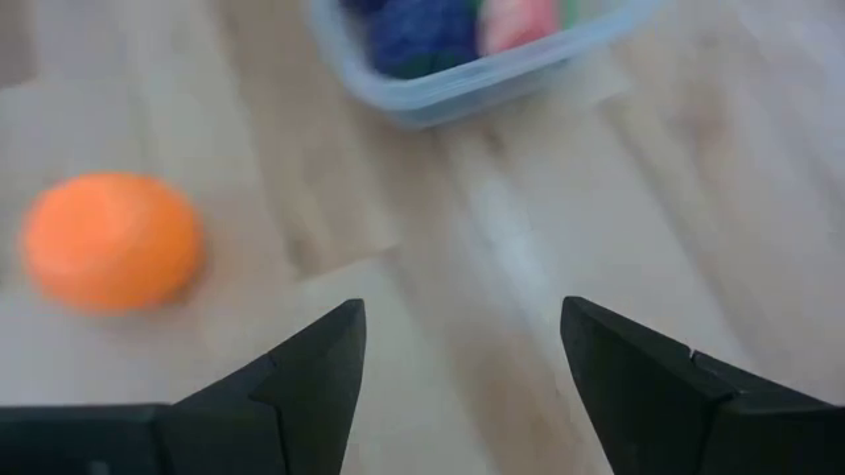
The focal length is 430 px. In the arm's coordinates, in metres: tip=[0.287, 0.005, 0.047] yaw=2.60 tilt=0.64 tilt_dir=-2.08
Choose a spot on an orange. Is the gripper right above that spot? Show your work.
Orange: at (112, 236)
Spot straight below the gripper: (454, 333)
Offset right in the picture: about -0.112 m
Offset up in the picture: about 0.027 m
Picture right, in the arm's axes = (cos(yaw), sin(yaw)) = (cos(2.60), sin(2.60)) = (-0.857, 0.516)
Picture up, in the arm's axes = (-sin(yaw), cos(yaw)) = (-0.516, -0.857)
Move = offset right * picture right + offset up * picture up = -0.112 * (-0.857, 0.516) + 0.027 * (-0.516, -0.857) = (0.082, -0.081) m
New position = tip + move = (0.287, 0.005) + (0.082, -0.081) = (0.369, -0.076) m
Length of the move = sqrt(0.082^2 + (-0.081)^2) = 0.115 m
Lined up (within 0.02 m)? 0.115 >= 0.02, so no
